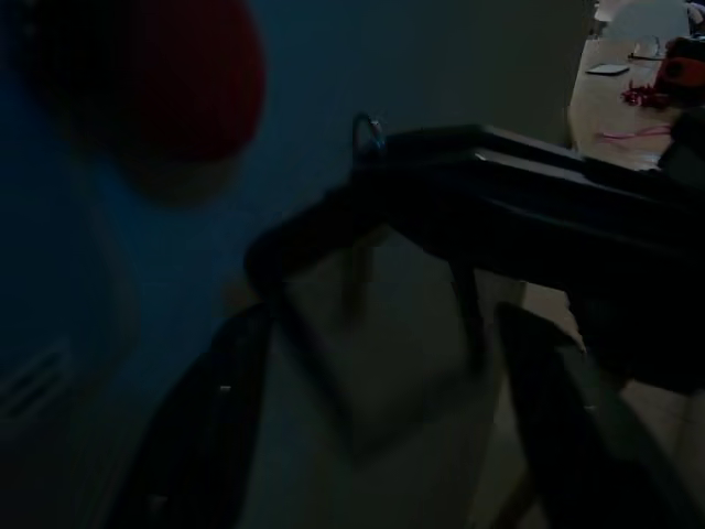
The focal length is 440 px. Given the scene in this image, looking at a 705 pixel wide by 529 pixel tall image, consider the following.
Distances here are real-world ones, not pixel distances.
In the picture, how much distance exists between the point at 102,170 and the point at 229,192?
34 mm

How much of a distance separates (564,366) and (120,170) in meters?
0.096

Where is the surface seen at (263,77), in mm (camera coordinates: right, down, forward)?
(-20, -43, 101)

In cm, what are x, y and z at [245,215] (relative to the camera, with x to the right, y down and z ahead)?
(-3.0, -1.4, 12.3)

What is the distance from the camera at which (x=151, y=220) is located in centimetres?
10.0

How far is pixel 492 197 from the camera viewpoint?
0.309 feet

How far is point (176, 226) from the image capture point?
0.107 metres

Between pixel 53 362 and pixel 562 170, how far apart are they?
0.370 ft

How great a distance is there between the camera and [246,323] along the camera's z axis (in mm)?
96

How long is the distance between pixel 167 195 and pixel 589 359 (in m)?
0.096

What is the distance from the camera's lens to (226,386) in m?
0.081

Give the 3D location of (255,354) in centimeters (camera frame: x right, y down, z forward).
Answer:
(-2.0, 1.8, 9.1)

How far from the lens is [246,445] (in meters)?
0.084

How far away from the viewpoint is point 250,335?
0.093 meters

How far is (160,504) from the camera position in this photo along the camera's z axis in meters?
0.063

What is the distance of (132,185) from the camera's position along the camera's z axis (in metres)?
0.093

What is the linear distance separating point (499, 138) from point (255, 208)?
67mm
